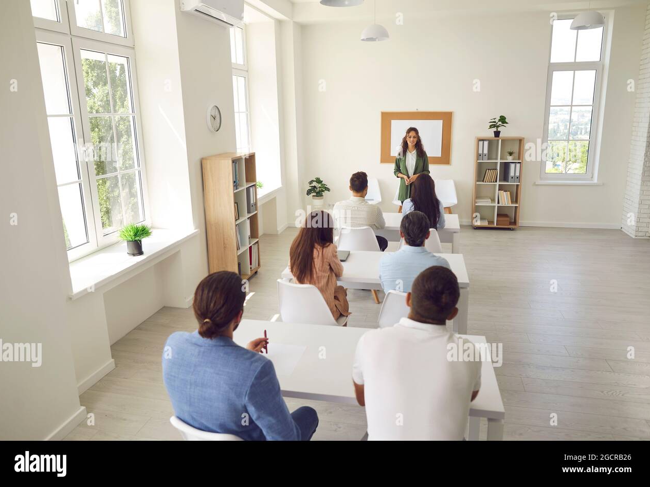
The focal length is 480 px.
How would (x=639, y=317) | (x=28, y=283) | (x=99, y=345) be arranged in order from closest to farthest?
1. (x=28, y=283)
2. (x=99, y=345)
3. (x=639, y=317)

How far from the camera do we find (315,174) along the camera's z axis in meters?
8.32

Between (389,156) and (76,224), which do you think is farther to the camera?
(389,156)

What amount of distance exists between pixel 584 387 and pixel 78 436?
10.6 ft

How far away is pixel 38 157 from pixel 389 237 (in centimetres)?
331

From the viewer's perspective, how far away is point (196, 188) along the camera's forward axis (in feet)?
15.5

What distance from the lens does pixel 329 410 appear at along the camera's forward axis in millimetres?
3069

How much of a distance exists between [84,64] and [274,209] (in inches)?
155

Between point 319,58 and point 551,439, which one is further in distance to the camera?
point 319,58

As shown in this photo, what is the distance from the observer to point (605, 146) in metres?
7.28

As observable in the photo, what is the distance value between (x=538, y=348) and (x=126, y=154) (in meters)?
3.88

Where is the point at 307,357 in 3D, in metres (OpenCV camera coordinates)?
(-0.08, 0.54, 2.26)

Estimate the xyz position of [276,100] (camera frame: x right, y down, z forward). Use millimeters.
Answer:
(-730, -2150, 7231)

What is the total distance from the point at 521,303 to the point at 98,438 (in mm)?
3792

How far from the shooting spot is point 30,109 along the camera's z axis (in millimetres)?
2521

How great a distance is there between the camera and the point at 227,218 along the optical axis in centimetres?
487

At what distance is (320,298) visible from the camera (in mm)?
2863

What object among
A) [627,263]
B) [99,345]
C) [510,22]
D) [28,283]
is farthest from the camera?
[510,22]

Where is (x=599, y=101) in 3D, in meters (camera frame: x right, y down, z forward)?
(4.13, -2.14, 7.28)

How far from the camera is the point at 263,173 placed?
7.64 meters

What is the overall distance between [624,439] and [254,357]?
2.35 metres

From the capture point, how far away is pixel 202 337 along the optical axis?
1.65 meters

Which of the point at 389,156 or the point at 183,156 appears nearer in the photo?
the point at 183,156
